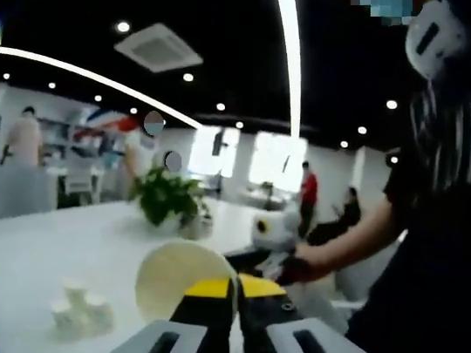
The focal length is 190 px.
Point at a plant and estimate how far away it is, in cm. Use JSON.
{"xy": [165, 194], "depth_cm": 78.5}
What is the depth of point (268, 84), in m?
3.09
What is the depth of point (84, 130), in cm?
358.2
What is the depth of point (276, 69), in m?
2.53
